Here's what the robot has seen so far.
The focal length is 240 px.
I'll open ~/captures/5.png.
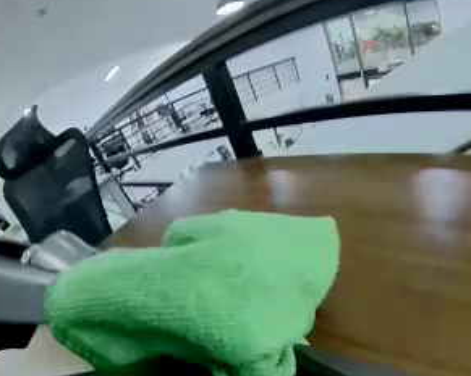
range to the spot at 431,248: 16 centimetres.
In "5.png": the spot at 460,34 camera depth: 103 centimetres.
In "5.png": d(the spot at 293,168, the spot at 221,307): 36 centimetres.
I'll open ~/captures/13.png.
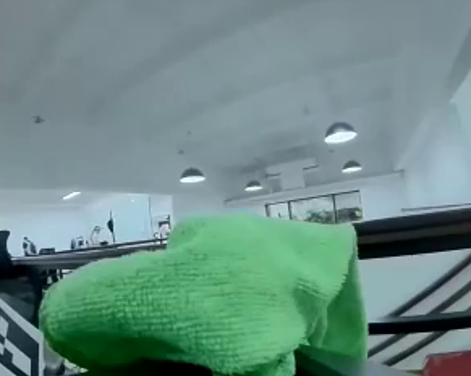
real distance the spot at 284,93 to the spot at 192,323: 442 centimetres.
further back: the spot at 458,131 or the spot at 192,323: The spot at 458,131.
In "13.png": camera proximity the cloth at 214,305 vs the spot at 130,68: The cloth at 214,305.
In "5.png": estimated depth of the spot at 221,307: 6 centimetres.
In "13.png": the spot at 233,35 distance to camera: 295 centimetres.
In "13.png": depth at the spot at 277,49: 317 centimetres.
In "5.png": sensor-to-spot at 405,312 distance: 13 centimetres.
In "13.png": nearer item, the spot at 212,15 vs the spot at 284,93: The spot at 212,15.
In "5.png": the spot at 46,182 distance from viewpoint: 82 centimetres.
